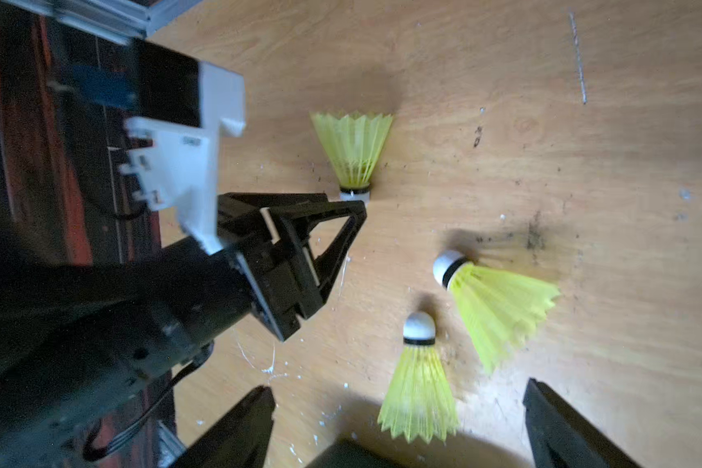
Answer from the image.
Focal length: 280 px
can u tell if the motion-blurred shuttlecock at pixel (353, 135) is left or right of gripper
left
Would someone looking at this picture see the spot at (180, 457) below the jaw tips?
yes
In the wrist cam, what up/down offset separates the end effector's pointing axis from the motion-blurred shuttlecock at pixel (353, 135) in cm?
up: 6 centimeters
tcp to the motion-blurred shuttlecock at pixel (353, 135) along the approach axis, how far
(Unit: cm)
17 centimeters
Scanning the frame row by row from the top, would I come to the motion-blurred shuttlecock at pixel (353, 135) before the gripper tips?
yes
